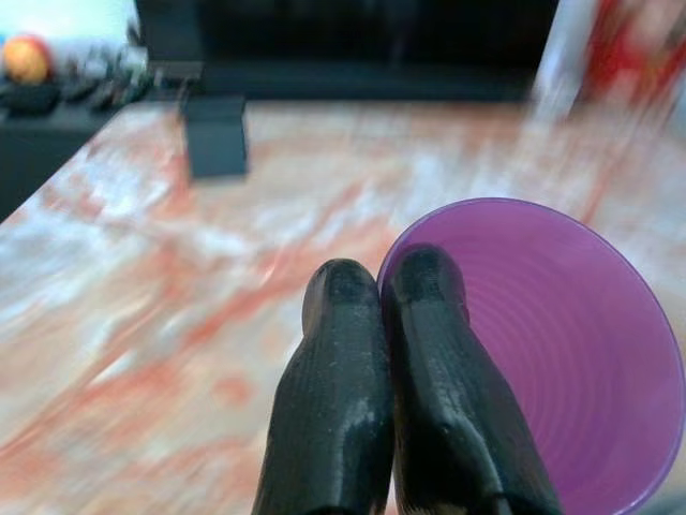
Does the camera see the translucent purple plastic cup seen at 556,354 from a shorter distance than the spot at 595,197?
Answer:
yes
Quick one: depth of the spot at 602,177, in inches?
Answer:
21.2 inches
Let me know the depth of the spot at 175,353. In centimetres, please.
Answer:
29.7 centimetres
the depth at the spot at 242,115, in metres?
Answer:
0.478 metres
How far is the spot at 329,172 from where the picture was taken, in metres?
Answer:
0.521 metres
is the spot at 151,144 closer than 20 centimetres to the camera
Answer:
no
